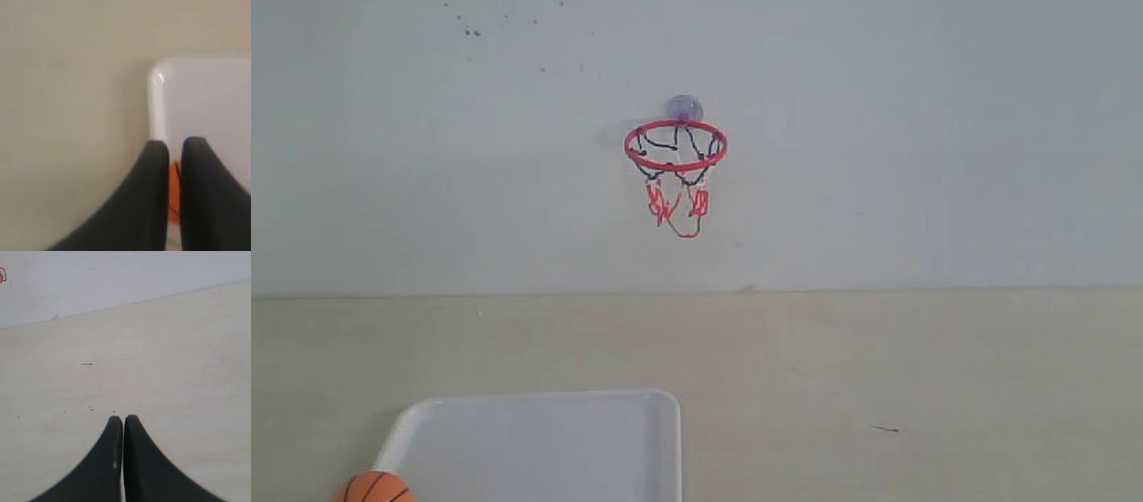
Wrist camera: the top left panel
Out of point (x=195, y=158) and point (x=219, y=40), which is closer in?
The nearer one is point (x=195, y=158).

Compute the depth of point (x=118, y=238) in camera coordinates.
7 cm from the camera.

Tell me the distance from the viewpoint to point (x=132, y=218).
Estimated at 8 cm.

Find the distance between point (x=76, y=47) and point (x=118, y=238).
46 cm

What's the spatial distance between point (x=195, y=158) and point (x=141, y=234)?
That's roughly 3 cm.

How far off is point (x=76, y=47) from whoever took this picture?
About 51 cm.

